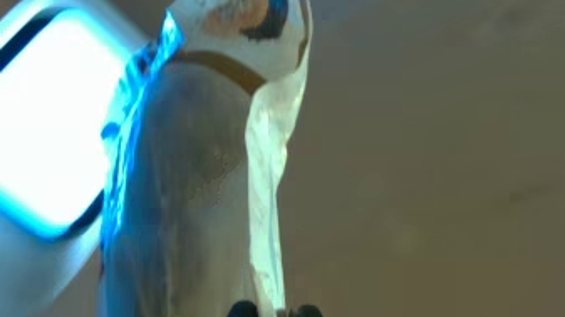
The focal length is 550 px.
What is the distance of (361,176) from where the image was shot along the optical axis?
333 mm

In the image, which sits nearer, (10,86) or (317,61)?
(10,86)

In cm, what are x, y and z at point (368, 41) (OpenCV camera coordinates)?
(4.5, -6.1, 28.1)

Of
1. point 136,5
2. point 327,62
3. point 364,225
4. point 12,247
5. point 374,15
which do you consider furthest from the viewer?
point 364,225

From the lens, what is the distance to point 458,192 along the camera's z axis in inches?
12.38

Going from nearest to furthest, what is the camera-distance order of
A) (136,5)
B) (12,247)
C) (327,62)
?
(12,247) → (327,62) → (136,5)

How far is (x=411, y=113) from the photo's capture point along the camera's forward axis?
0.970 ft

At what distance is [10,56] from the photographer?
21.9 centimetres

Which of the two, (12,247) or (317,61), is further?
(317,61)

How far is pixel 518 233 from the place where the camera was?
0.32m

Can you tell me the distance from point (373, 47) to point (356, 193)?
0.10 meters

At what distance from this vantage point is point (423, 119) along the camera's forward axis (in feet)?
0.97

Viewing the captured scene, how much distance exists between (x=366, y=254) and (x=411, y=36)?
0.16 meters

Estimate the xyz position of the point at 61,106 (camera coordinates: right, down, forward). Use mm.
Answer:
(-93, -22, 230)

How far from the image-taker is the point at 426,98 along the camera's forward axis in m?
0.29

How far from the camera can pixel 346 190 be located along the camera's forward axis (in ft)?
1.13

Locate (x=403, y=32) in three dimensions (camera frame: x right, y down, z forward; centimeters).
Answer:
(6.1, -6.3, 27.0)

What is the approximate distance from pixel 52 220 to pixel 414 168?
195mm

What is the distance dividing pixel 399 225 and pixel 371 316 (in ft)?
0.31

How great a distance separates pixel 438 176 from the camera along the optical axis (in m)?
0.31

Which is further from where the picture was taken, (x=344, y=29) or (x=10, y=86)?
(x=344, y=29)

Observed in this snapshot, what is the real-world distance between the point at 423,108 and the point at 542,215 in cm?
9.2

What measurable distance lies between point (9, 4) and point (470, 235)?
308mm
